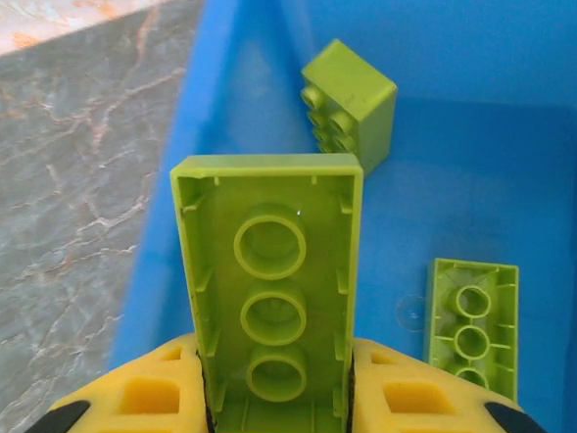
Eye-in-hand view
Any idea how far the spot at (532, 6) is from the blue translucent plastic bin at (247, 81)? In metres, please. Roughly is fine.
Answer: 0.10 m
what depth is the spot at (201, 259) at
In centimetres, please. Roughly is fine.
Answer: 8 cm
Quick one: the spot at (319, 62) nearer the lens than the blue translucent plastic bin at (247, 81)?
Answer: no
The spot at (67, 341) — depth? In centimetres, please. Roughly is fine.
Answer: 21 cm
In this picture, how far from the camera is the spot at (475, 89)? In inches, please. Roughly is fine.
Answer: 7 in
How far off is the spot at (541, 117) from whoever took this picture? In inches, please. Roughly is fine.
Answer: 7 in
